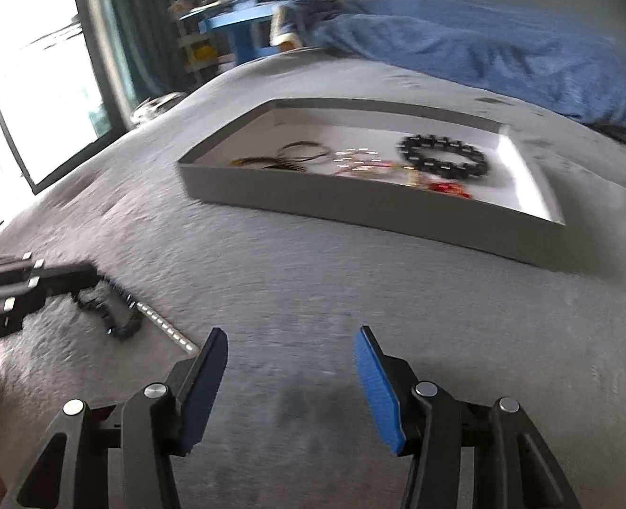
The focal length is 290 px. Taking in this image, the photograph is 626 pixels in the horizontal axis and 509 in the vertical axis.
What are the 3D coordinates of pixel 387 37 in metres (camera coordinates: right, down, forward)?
(0.262, -0.716, 0.744)

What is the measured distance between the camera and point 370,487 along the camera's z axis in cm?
8.5

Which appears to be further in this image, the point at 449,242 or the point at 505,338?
the point at 449,242

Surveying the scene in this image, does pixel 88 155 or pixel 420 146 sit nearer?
pixel 420 146

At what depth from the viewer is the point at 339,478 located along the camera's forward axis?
8.9cm

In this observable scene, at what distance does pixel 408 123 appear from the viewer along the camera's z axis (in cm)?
30.0

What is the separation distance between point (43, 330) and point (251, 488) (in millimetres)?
188

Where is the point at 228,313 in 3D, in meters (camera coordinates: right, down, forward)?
(-0.046, 0.032, 0.152)

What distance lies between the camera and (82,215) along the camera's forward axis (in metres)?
0.253

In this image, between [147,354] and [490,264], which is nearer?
[147,354]

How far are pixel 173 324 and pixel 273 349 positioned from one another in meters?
0.062

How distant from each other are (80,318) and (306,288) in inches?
6.23

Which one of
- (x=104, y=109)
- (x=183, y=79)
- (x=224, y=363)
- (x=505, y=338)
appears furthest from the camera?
(x=183, y=79)

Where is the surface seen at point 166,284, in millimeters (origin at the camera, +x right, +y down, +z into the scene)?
(-94, 19, 170)

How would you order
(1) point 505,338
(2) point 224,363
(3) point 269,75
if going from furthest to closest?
(3) point 269,75
(1) point 505,338
(2) point 224,363

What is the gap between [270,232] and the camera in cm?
19.8

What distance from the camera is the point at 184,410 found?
0.065 metres

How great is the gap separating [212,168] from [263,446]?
0.600 feet

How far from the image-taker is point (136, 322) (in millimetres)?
148

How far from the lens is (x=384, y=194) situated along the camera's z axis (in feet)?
0.554

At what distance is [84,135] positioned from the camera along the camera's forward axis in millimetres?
1439

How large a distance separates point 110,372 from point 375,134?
0.331 m

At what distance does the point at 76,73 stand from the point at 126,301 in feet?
7.054
